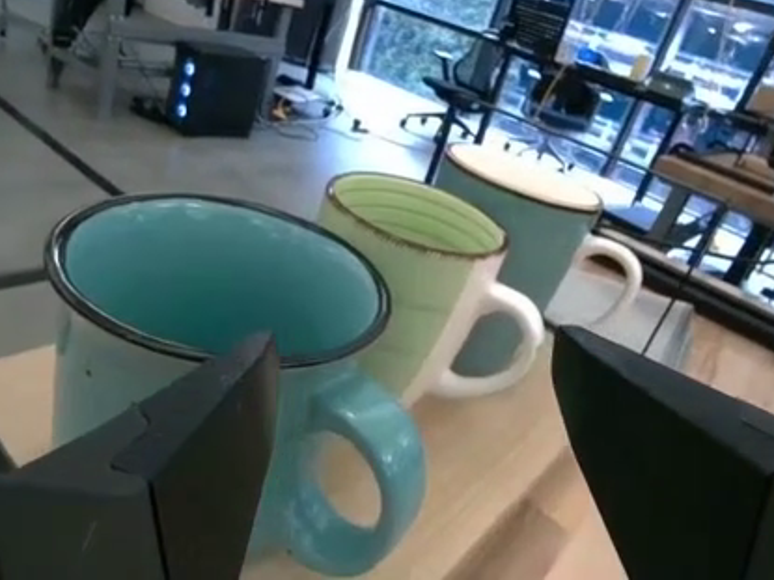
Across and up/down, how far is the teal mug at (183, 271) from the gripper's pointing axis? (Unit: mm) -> It's 77 millimeters left and 31 millimeters down.
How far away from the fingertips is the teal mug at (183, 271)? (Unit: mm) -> It's 144 millimeters.
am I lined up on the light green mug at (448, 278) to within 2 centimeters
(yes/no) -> no
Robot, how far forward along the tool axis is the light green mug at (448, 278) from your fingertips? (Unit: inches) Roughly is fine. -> Looks like 5 inches.
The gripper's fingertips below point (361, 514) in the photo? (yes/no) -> No.
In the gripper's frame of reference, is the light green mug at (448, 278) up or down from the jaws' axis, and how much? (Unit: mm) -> The gripper should go 42 millimeters down.
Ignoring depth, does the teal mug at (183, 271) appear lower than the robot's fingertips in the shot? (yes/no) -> No.
